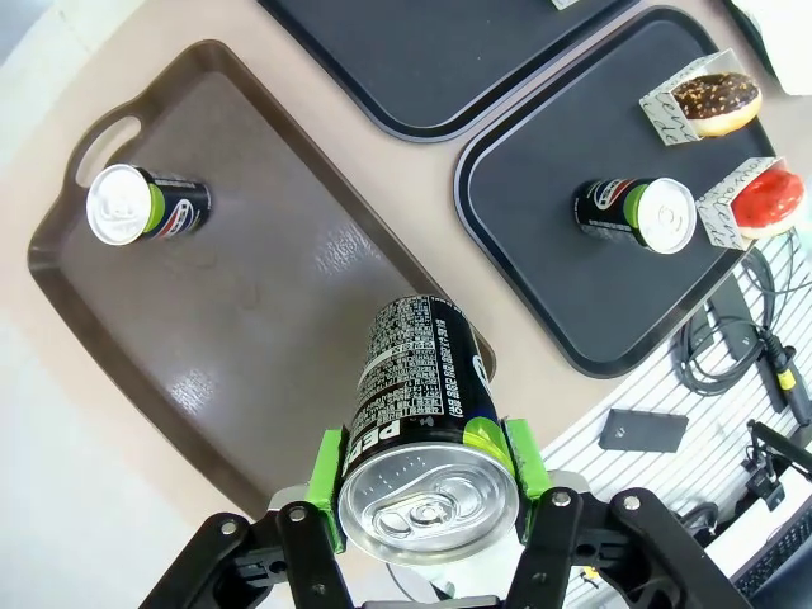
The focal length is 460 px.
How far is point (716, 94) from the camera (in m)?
0.29
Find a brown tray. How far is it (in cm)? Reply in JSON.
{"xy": [230, 326], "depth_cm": 39.0}
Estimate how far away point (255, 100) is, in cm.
34.5
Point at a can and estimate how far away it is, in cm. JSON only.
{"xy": [429, 491], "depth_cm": 10.9}
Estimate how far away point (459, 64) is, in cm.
34.9
